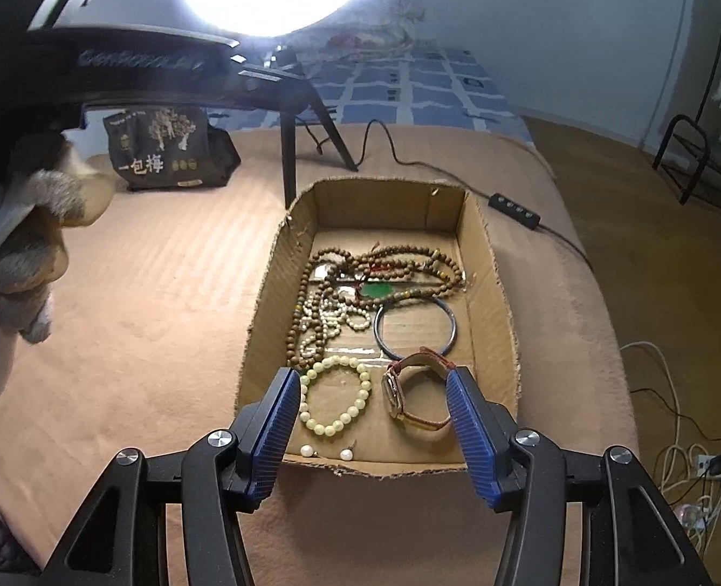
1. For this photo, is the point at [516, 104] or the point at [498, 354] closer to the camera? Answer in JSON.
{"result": "point at [498, 354]"}
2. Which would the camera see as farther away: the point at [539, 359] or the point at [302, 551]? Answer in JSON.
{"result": "point at [539, 359]"}
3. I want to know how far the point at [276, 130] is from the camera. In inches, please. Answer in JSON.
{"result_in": 21.5}
